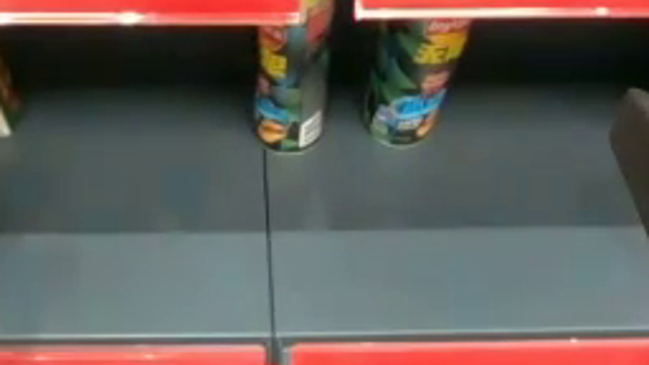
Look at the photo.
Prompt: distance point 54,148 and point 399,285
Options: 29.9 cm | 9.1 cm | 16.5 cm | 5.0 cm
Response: 29.9 cm

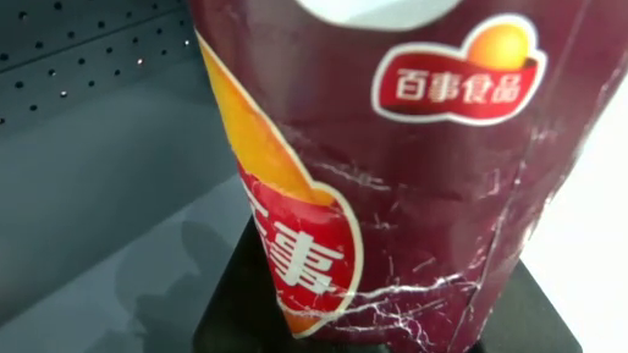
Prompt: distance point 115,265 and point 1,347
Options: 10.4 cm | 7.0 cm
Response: 7.0 cm

